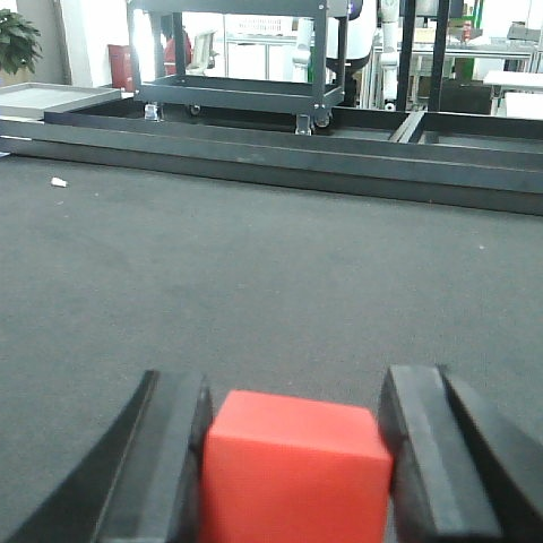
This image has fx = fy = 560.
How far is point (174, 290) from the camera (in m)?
0.73
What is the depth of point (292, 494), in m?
0.10
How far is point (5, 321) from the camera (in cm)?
65.9
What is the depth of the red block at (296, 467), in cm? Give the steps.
Actual span ≈ 3.2 cm
Endpoints: (204, 466), (390, 469)
Apparent span = √((390 - 204)² + (469 - 466)²) = 186 px
Distance = focal length · actual span / apparent span = 560 · 3.2 / 186 = 9.6 cm
